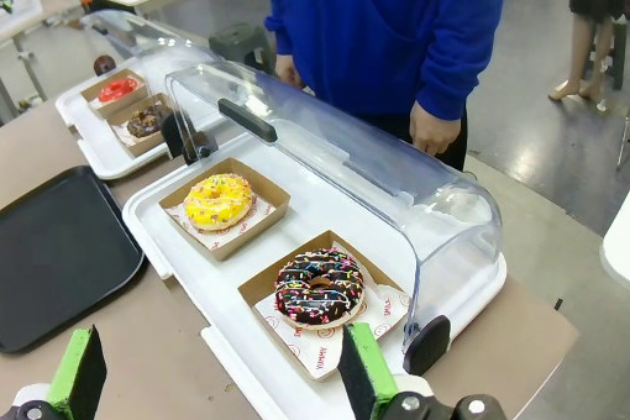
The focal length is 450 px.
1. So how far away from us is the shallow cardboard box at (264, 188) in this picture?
23.5 in
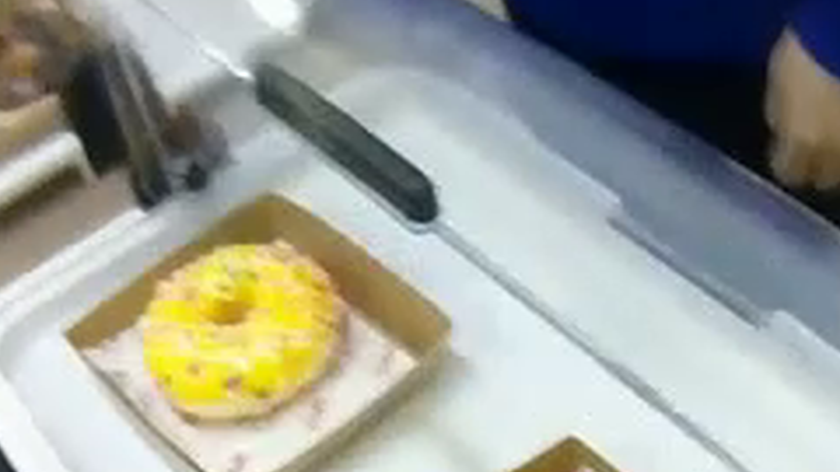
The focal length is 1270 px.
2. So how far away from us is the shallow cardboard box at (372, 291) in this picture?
22.8 in
